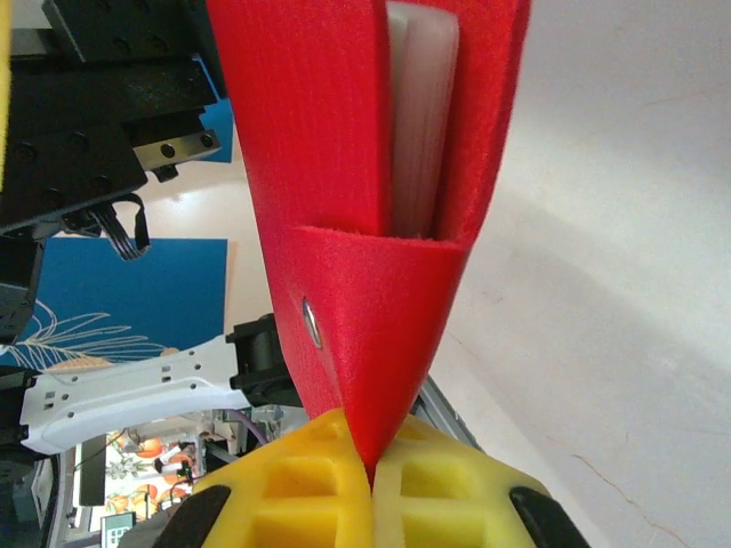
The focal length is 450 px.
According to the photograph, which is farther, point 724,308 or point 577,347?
point 577,347

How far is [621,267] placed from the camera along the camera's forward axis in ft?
0.746

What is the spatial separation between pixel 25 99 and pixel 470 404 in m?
0.321

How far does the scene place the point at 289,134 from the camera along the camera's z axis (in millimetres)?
74

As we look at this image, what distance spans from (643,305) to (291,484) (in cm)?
20.8

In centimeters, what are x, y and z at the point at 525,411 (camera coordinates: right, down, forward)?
(10.6, 9.0, 29.2)

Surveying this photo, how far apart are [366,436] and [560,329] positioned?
0.749 feet

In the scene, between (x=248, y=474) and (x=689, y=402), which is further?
(x=689, y=402)

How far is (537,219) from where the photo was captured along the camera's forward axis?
280 millimetres

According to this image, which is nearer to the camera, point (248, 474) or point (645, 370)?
point (248, 474)

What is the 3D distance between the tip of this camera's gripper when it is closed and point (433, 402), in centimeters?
31.8

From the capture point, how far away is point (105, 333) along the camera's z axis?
68.9 cm

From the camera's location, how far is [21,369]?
418 mm

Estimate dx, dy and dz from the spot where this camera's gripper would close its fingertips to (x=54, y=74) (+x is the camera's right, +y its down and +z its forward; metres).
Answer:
(-0.103, -0.099, 0.052)

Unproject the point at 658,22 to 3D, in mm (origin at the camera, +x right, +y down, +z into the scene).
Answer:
(138, -118, 208)

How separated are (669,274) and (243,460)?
21.1 cm

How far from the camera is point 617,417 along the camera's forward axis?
0.757ft

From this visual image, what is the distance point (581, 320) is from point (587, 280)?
23mm

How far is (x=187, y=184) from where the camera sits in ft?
2.093

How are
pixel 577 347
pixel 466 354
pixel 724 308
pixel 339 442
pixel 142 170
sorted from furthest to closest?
pixel 466 354 → pixel 577 347 → pixel 724 308 → pixel 142 170 → pixel 339 442

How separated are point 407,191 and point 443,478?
0.153 ft

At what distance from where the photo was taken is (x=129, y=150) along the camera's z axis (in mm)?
159

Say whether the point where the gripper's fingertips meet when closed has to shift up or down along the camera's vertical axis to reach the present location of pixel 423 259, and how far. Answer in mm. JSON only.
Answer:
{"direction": "up", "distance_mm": 35}

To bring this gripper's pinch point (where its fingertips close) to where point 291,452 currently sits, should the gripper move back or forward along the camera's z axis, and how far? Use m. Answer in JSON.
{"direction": "back", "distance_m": 0.021}

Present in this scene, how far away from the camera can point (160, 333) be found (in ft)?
2.395

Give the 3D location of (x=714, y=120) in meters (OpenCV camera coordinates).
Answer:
(0.148, -0.065, 0.187)

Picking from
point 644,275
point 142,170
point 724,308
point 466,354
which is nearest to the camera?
point 142,170
